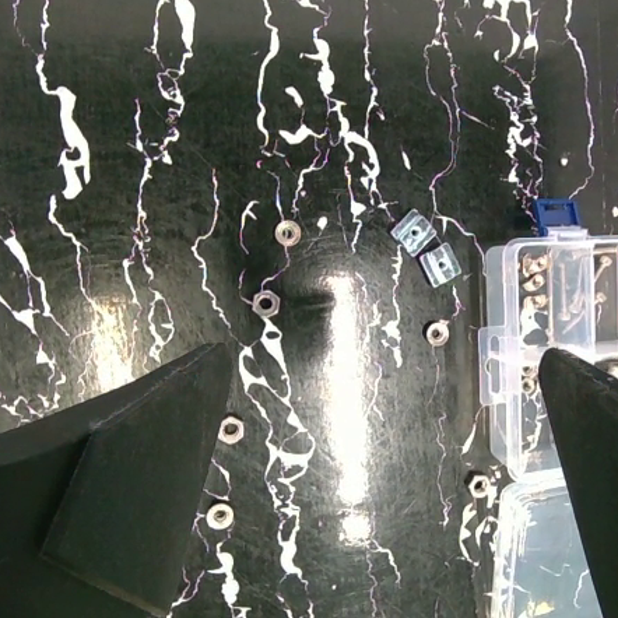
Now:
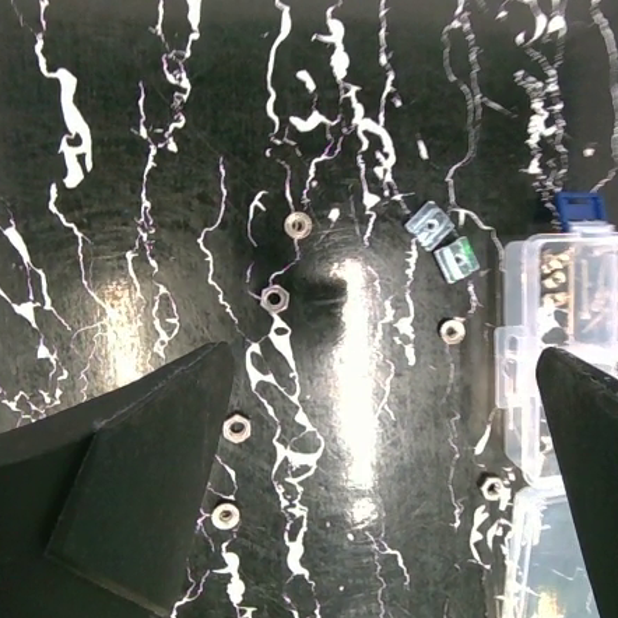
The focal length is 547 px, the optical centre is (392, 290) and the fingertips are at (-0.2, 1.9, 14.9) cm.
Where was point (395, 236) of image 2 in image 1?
[381, 243]
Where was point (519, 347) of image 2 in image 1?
[501, 347]
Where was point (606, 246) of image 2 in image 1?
[582, 250]
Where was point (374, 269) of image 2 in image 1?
[361, 274]
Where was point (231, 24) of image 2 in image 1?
[222, 44]
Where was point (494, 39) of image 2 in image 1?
[471, 57]
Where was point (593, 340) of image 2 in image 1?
[573, 341]
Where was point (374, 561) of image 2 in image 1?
[365, 559]
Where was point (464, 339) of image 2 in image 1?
[449, 340]
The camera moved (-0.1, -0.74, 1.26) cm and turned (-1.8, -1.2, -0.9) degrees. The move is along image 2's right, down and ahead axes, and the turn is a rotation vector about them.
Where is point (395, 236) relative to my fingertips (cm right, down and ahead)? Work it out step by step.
Same point in image 1: (381, 243)
Lens distortion: small, but there's too little parallax to triangulate reliably
Depth by eye ~ 29.1 cm
Right of the camera = (x - centre x) * depth / focal length = (395 - 392) * 29.1 / 547 = 0.2 cm
Down from the camera = (y - centre y) * depth / focal length = (236 - 290) * 29.1 / 547 = -2.9 cm
From the fingertips = (right, down, depth) - fingertips = (0.2, -2.9, 29.1) - (-0.2, 1.9, 14.9) = (0.4, -4.8, 14.2) cm
Is that point where the fingertips would close? no
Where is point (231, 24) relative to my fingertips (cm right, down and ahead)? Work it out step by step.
Same point in image 1: (222, 44)
Lens distortion: small
Without the rotation = (222, 44) rotated by (1.8, 1.2, 0.9) degrees = (236, 22)
Shift in x = 236 - 231 = 5 px, too small to triangulate
Depth by eye ~ 26.1 cm
Right of the camera ~ -7.8 cm
Down from the camera ~ -12.8 cm
From the fingertips = (right, down, depth) - fingertips = (-7.8, -12.8, 26.1) - (-0.2, 1.9, 14.9) = (-7.6, -14.7, 11.2) cm
Is that point where the fingertips would close? no
